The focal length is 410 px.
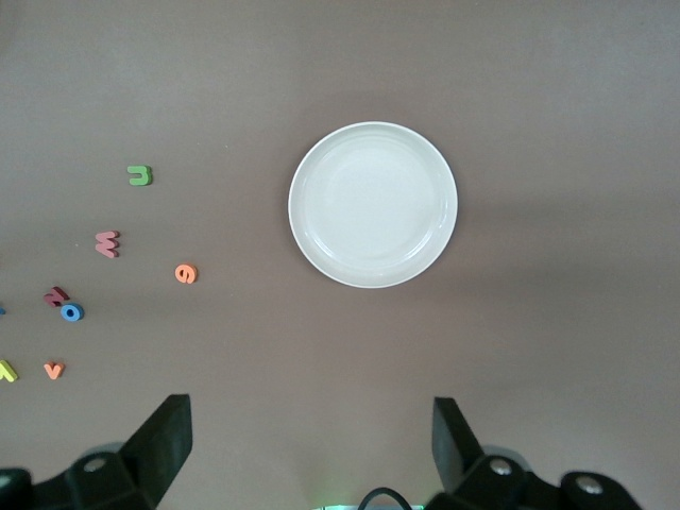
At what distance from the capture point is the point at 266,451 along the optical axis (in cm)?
62.2

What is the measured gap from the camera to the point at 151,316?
559 mm

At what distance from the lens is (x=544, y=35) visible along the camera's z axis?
446mm

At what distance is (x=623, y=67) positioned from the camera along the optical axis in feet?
1.488

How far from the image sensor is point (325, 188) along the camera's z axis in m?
0.497

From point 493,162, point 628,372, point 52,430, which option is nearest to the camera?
point 493,162

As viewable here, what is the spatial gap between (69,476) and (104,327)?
1.753 feet

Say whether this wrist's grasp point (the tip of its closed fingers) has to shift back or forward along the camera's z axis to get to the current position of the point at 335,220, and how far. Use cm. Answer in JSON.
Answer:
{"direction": "forward", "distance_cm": 34.5}

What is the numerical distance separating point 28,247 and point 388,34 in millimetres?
524

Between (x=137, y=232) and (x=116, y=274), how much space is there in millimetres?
69

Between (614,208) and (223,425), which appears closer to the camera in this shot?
(614,208)

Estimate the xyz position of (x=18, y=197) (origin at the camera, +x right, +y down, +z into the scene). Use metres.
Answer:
(-0.409, -0.075, 0.514)

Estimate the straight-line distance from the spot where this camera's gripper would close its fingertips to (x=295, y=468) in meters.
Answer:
0.540

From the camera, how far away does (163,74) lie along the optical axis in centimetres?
46.8

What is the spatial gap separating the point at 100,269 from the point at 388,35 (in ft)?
1.517

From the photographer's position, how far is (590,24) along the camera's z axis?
44.2 centimetres

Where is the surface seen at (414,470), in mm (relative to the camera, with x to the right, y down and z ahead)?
(110, 326, 624)

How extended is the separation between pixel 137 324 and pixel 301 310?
22.9cm

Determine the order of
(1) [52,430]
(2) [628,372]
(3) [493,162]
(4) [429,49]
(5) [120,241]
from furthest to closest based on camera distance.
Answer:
1. (1) [52,430]
2. (2) [628,372]
3. (5) [120,241]
4. (3) [493,162]
5. (4) [429,49]

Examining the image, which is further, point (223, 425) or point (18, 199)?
point (223, 425)

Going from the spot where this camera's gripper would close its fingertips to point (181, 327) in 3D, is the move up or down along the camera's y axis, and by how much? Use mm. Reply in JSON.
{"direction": "down", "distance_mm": 38}

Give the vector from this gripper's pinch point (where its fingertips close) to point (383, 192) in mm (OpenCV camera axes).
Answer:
(59, -137, 334)

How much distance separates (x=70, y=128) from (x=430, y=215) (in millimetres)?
445

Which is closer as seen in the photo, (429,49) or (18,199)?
(429,49)

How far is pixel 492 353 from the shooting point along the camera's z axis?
1.838 feet

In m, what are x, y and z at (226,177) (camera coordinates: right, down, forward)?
(-0.141, -0.096, 0.501)

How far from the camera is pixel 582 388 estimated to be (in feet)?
1.878
